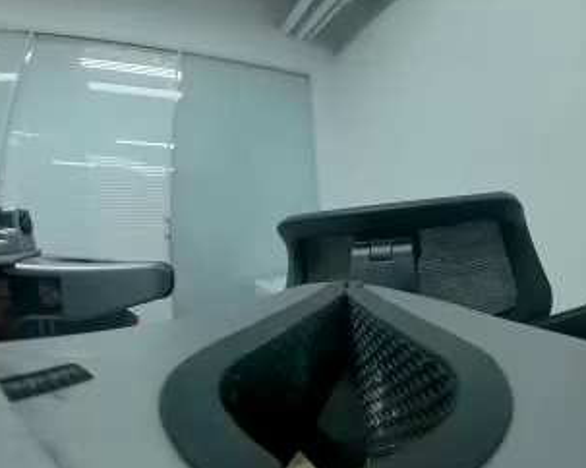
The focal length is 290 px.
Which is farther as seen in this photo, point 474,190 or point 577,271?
point 474,190

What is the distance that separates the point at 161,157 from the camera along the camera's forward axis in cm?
179.7

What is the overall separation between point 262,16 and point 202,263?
1.97 meters

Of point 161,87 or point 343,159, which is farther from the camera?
point 343,159

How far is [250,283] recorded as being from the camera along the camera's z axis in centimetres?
204.7

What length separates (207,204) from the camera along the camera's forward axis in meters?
1.93

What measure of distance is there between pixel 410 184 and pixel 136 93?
6.148 ft

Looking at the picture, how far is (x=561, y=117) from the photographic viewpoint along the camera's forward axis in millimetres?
820

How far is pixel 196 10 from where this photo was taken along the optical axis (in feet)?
5.85

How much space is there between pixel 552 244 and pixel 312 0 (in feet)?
7.12

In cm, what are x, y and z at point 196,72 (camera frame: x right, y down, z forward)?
(-73.1, -108.1, 183.7)

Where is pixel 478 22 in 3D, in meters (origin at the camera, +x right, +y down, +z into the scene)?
(0.959, -1.048, 1.032)

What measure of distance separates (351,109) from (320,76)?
16.78 inches

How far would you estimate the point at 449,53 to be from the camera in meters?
1.25

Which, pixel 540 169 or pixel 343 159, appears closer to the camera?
pixel 540 169

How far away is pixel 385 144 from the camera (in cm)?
184.4

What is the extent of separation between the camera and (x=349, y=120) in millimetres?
2202

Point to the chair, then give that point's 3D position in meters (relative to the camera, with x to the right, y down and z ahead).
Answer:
(438, 256), at (0.139, 0.028, 0.273)
